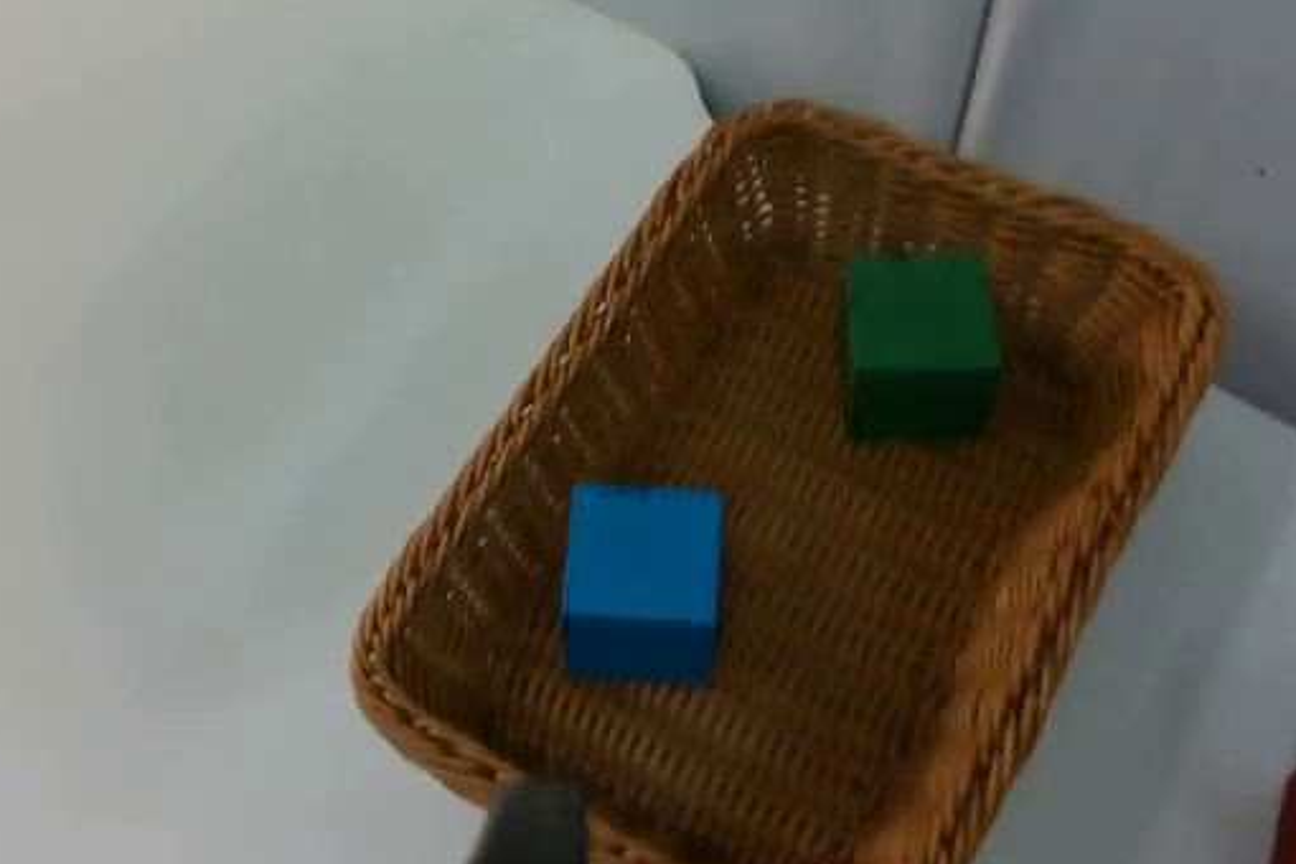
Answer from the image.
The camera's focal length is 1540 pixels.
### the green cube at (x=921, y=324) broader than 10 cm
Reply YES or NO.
NO.

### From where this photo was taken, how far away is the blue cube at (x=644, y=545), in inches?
19.8 in.

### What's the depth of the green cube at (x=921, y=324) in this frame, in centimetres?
53.7 cm.

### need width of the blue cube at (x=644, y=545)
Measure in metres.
0.049 m.

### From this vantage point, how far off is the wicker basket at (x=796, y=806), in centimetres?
50.8 cm.

